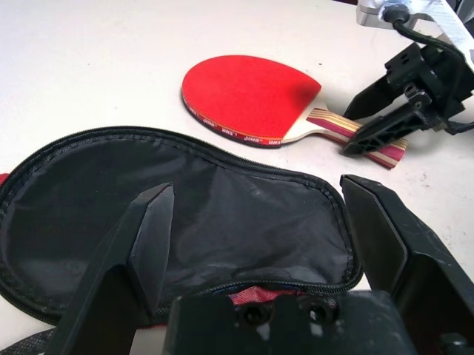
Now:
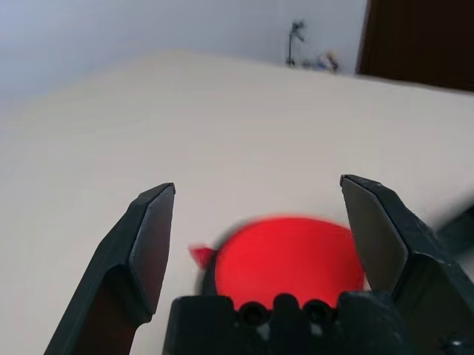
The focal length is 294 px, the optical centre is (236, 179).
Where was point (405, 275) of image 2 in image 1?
on the gripper
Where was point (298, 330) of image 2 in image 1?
on the gripper
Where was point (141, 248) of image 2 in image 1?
on the gripper
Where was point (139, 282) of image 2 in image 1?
on the gripper
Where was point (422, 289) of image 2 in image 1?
on the gripper
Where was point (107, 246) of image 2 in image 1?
on the gripper
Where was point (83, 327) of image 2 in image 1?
on the gripper
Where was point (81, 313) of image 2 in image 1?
on the gripper
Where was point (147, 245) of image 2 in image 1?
on the gripper
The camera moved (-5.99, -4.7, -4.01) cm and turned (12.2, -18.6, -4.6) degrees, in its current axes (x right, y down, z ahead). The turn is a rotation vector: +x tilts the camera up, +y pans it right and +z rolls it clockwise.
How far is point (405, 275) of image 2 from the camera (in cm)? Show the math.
Same point in image 1: it moves with the camera, so can't triangulate
Depth by eye ≈ 7.7 cm
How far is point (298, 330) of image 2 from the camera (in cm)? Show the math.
Same point in image 1: it moves with the camera, so can't triangulate
Depth by eye ≈ 5.9 cm
